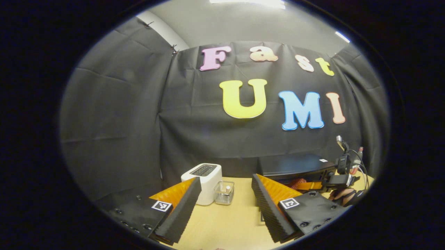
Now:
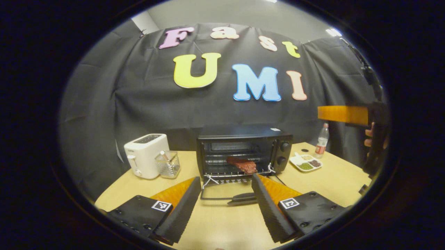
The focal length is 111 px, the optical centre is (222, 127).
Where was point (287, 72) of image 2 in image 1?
[326, 94]
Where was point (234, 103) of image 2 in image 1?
[282, 133]
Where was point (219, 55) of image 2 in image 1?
[265, 81]
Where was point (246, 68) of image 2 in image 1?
[291, 96]
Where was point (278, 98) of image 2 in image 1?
[322, 125]
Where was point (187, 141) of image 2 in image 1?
[238, 170]
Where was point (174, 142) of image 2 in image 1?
[226, 171]
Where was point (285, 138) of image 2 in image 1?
[332, 168]
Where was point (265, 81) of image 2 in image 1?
[309, 108]
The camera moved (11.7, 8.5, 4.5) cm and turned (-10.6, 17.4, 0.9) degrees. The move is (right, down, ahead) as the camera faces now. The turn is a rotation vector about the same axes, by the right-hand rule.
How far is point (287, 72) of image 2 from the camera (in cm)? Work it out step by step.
Same point in image 1: (326, 94)
Lens distortion: too large to triangulate
Depth by eye ~ 74.0 cm
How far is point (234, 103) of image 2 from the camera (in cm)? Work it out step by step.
Same point in image 1: (282, 133)
Lens distortion: too large to triangulate
Depth by eye ~ 72.2 cm
